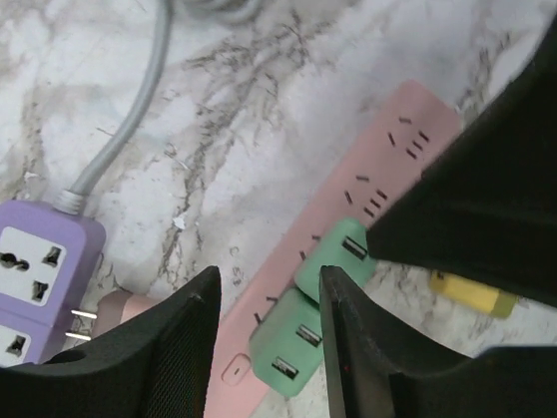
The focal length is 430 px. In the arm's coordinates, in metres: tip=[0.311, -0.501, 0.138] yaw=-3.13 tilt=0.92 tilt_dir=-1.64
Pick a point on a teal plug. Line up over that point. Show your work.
Teal plug: at (341, 247)
Spot straight below the gripper: (255, 259)
Error right in the picture ≈ 0.035 m
Error up in the picture ≈ 0.008 m
Picture right, in the arm's axes = (cos(yaw), sin(yaw)) = (cos(-3.13), sin(-3.13)) = (-1.000, -0.012)
Picture up, in the arm's axes = (-sin(yaw), cos(yaw)) = (0.012, -1.000)
Move = error right * picture right + error up * picture up = 0.035 * (-1.000, -0.012) + 0.008 * (0.012, -1.000) = (-0.035, -0.008) m
New position = tip + move = (0.311, -0.501) + (-0.035, -0.008) = (0.276, -0.509) m
Length of the move = sqrt((-0.035)^2 + (-0.008)^2) = 0.036 m
Lined up already (within 0.02 m)? 0.036 >= 0.02, so no
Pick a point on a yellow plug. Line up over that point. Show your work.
Yellow plug: at (479, 299)
Spot straight below the gripper: (255, 259)
Error right in the picture ≈ 0.130 m
Error up in the picture ≈ -0.024 m
Picture right, in the arm's axes = (cos(yaw), sin(yaw)) = (cos(-3.13), sin(-3.13)) = (-1.000, -0.012)
Picture up, in the arm's axes = (-sin(yaw), cos(yaw)) = (0.012, -1.000)
Move = error right * picture right + error up * picture up = 0.130 * (-1.000, -0.012) + (-0.024) * (0.012, -1.000) = (-0.130, 0.022) m
New position = tip + move = (0.311, -0.501) + (-0.130, 0.022) = (0.181, -0.479) m
Length of the move = sqrt((-0.130)^2 + 0.022^2) = 0.132 m
Lined up already (within 0.02 m)? 0.132 >= 0.02, so no
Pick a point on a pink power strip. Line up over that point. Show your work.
Pink power strip: at (415, 128)
Spot straight below the gripper: (255, 259)
Error right in the picture ≈ 0.090 m
Error up in the picture ≈ 0.075 m
Picture right, in the arm's axes = (cos(yaw), sin(yaw)) = (cos(-3.13), sin(-3.13)) = (-1.000, -0.012)
Picture up, in the arm's axes = (-sin(yaw), cos(yaw)) = (0.012, -1.000)
Move = error right * picture right + error up * picture up = 0.090 * (-1.000, -0.012) + 0.075 * (0.012, -1.000) = (-0.089, -0.076) m
New position = tip + move = (0.311, -0.501) + (-0.089, -0.076) = (0.222, -0.577) m
Length of the move = sqrt((-0.089)^2 + (-0.076)^2) = 0.117 m
Lined up already (within 0.02 m)? 0.117 >= 0.02, so no
